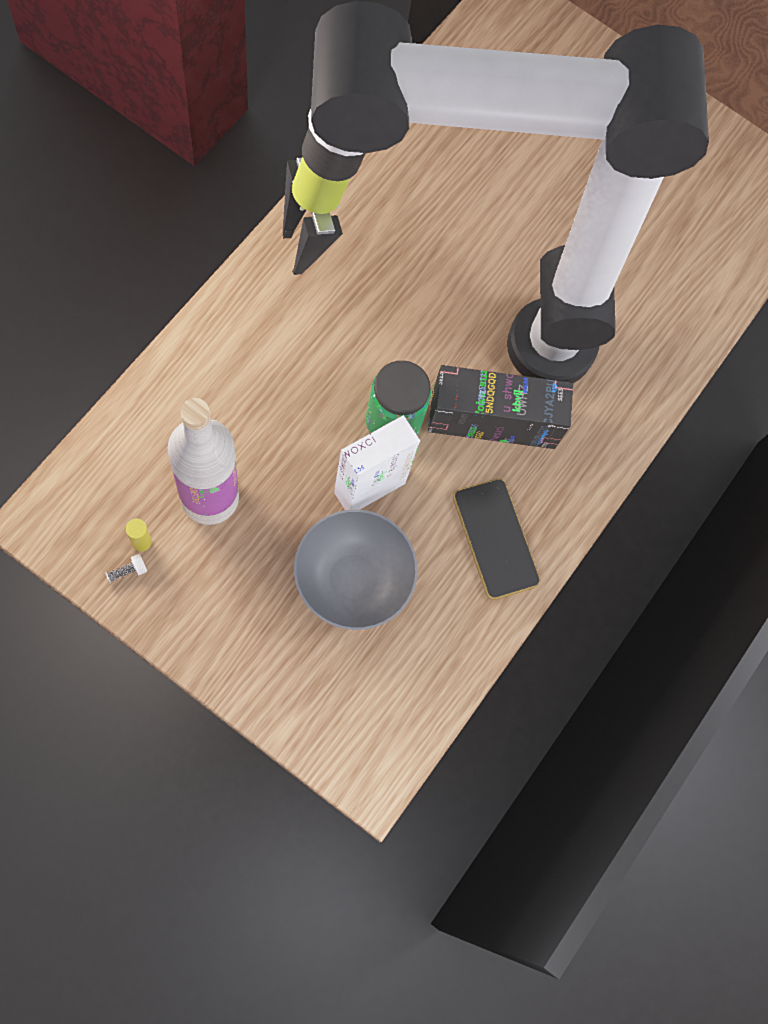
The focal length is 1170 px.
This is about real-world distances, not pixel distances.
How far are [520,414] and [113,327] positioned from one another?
1224mm

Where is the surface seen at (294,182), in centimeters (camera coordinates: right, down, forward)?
(-9.7, -35.8, 127.3)

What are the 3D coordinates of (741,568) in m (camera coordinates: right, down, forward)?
(0.530, 0.084, 1.736)

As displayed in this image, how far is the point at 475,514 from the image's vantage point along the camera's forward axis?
1.539 metres

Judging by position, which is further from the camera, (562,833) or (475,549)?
(562,833)

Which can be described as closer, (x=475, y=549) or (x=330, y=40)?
(x=330, y=40)

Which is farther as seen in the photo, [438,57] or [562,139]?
[562,139]

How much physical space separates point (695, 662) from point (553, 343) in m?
0.476

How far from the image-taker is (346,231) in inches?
64.97

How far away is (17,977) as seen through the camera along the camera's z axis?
2.070 metres

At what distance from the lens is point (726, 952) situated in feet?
7.190

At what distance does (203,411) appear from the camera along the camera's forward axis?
1.235 metres

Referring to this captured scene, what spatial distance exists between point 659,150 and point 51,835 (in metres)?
1.648

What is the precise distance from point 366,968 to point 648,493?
3.580ft

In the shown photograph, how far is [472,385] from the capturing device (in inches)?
59.15

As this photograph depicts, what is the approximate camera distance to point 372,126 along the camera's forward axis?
1117 mm

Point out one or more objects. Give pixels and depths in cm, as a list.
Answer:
- phone [496, 539]: 153.2 cm
- cylinder [138, 535]: 143.3 cm

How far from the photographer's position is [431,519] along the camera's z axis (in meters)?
1.540
